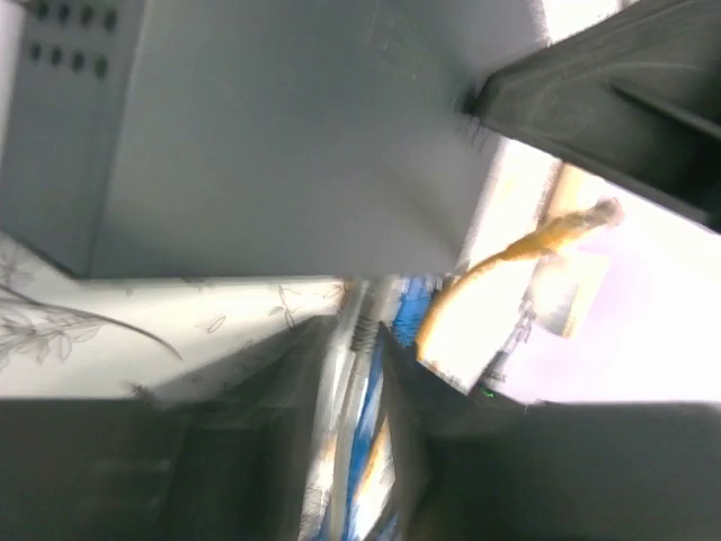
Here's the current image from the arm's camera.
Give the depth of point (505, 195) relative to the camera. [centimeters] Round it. 30 cm
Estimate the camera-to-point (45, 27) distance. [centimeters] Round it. 5 cm
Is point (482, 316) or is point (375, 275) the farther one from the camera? point (482, 316)
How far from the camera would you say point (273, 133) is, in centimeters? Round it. 7 cm
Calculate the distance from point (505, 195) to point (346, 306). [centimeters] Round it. 19 cm
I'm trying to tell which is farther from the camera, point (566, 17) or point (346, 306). point (566, 17)
